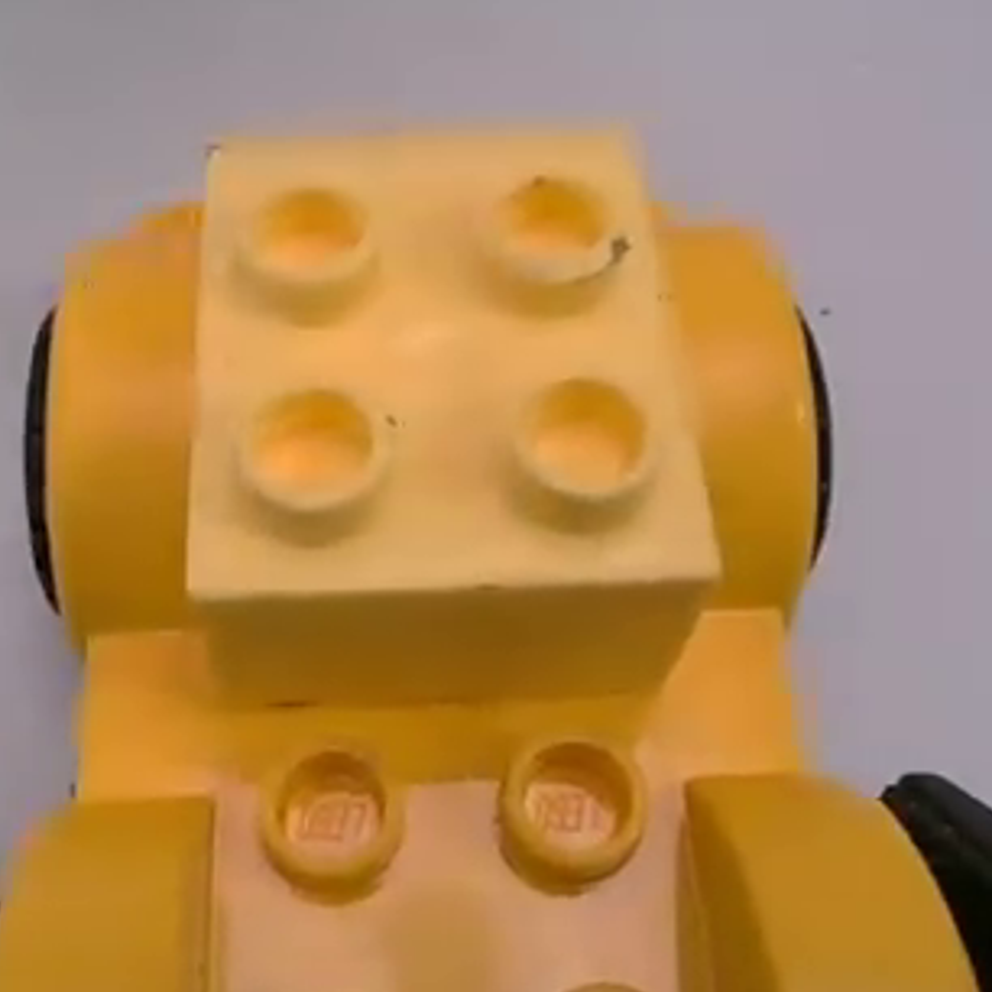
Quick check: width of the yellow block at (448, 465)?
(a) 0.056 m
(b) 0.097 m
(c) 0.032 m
(c) 0.032 m
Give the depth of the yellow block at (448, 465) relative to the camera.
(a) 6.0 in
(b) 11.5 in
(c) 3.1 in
(c) 3.1 in
